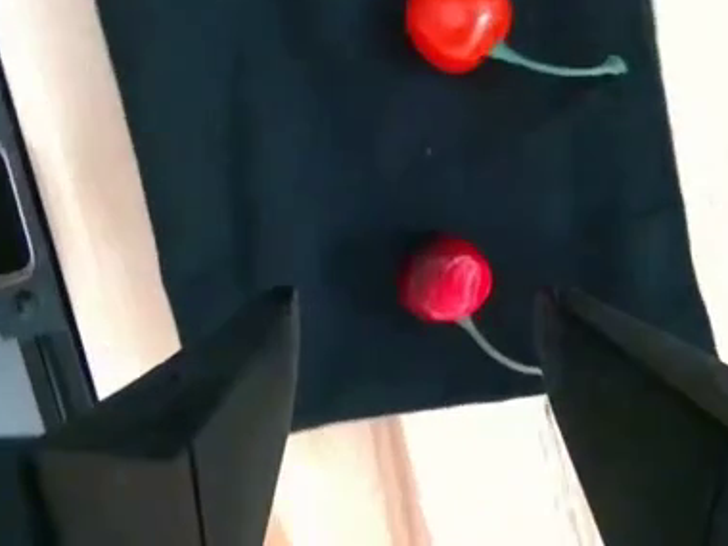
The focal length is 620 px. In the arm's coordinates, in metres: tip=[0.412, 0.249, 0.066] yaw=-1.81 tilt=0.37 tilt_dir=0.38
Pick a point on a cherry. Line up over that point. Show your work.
Cherry: pixel (445, 276)
Spot straight below the gripper: (450, 268)
Gap right in the picture ≈ 0.000 m
Gap up in the picture ≈ -0.002 m
Picture right, in the arm's axes = (cos(yaw), sin(yaw)) = (cos(-1.81), sin(-1.81)) = (-0.237, -0.972)
Picture up, in the arm's axes = (-sin(yaw), cos(yaw)) = (0.972, -0.237)
Move = gap right · picture right + gap up · picture up = 0.000 · (-0.237, -0.972) + (-0.002) · (0.972, -0.237) = (-0.002, 0.000) m
New position = tip + move = (0.412, 0.249) + (-0.002, 0.000) = (0.410, 0.249) m
Length of the move = √((-0.002)² + 0.000²) = 0.002 m
Lined up to begin with (within 0.02 m)? 0.002 < 0.02, so yes
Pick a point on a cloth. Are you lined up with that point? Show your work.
Cloth: pixel (326, 152)
Spot straight below the gripper: (450, 268)
Gap right in the picture ≈ -0.033 m
Gap up in the picture ≈ 0.028 m
Picture right, in the arm's axes = (cos(yaw), sin(yaw)) = (cos(-1.81), sin(-1.81)) = (-0.237, -0.972)
Picture up, in the arm's axes = (-sin(yaw), cos(yaw)) = (0.972, -0.237)
Move = gap right · picture right + gap up · picture up = -0.033 · (-0.237, -0.972) + 0.028 · (0.972, -0.237) = (0.035, 0.025) m
New position = tip + move = (0.412, 0.249) + (0.035, 0.025) = (0.447, 0.274) m
Length of the move = √(0.035² + 0.025²) = 0.043 m
Lined up (within 0.02 m)? 0.043 ≥ 0.02, so no
